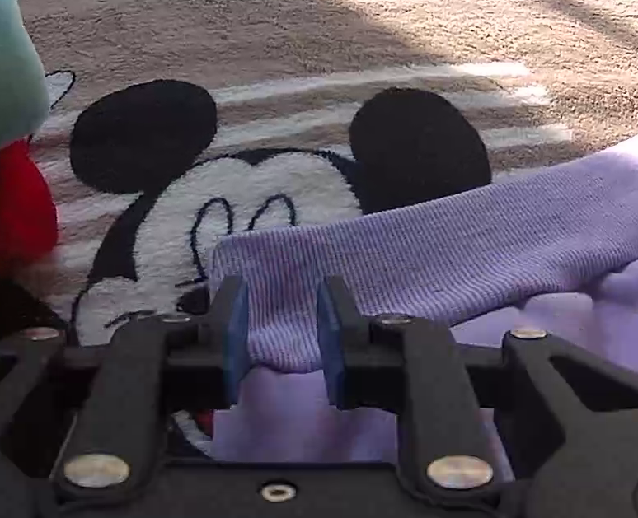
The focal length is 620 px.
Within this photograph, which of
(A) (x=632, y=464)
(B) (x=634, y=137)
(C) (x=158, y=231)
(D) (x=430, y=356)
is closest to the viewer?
(A) (x=632, y=464)

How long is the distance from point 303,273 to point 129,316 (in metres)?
0.056

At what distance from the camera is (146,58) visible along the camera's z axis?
26.5 centimetres

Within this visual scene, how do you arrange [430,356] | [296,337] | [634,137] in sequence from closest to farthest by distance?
[430,356], [296,337], [634,137]

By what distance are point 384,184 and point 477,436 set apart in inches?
6.37

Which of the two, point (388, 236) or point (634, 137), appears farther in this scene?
point (634, 137)

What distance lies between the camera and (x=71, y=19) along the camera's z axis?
0.284m

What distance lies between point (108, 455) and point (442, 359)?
1.98 inches

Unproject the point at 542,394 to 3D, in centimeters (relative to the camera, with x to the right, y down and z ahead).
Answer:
(3.0, 1.9, 7.8)

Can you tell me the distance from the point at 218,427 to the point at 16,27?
11.8cm

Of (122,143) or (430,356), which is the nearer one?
(430,356)

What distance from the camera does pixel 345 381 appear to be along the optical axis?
102mm

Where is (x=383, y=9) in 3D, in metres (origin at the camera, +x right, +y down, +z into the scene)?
(0.035, -0.130, 0.302)

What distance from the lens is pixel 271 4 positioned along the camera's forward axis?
29.7cm

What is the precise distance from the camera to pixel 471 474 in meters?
0.065

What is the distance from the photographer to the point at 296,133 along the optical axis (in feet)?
0.785

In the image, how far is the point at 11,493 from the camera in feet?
0.186

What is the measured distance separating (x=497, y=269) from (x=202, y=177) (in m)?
0.111

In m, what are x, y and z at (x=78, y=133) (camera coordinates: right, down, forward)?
(-0.098, -0.049, 0.232)

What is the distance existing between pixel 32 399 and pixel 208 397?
0.098 feet

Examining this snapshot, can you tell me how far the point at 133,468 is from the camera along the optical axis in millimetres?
64

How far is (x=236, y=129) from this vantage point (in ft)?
0.787

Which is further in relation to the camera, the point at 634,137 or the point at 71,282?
the point at 634,137
